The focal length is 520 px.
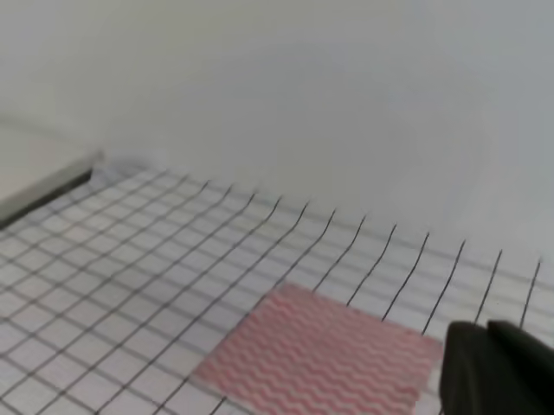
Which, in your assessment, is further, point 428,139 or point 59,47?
point 59,47

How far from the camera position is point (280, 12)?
0.70 meters

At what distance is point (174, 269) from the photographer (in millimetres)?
766

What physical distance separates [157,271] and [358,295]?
289mm

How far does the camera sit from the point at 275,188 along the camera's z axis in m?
0.87

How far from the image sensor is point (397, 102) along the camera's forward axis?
68.9 cm

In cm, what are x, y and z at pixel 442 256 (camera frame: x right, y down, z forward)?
(25.6, 4.9, 77.4)

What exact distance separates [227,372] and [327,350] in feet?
0.40

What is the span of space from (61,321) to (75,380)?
102mm

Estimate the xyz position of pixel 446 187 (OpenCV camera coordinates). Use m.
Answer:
(0.244, -0.049, 0.723)

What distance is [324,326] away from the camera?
66.5 cm

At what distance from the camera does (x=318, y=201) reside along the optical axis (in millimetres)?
839

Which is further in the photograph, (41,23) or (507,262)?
(41,23)

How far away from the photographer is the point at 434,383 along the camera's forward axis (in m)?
0.60

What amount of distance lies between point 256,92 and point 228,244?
0.23m

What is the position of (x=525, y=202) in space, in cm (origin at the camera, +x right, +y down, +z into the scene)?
(33.2, -2.6, 68.3)

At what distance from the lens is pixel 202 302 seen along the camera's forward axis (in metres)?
0.71

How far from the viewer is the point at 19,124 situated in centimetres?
113.1

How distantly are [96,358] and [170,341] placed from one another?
3.41 inches

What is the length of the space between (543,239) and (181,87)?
57.7 cm
